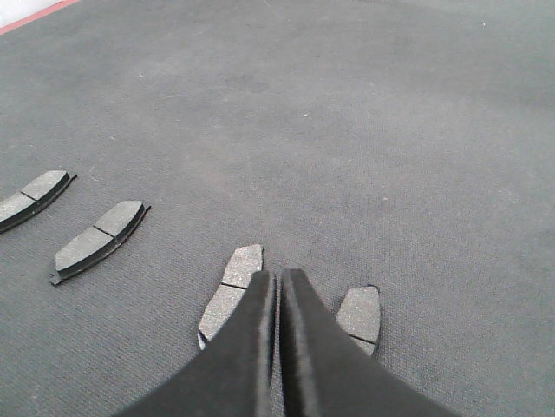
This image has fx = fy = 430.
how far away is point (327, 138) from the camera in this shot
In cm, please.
about 52.8 centimeters
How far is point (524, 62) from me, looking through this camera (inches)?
about 25.7 inches
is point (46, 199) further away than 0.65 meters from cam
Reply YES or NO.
NO
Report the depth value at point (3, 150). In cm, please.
about 53.7 centimeters
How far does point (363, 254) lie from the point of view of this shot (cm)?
about 39.4 centimeters
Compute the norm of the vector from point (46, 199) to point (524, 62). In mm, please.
about 678 millimeters
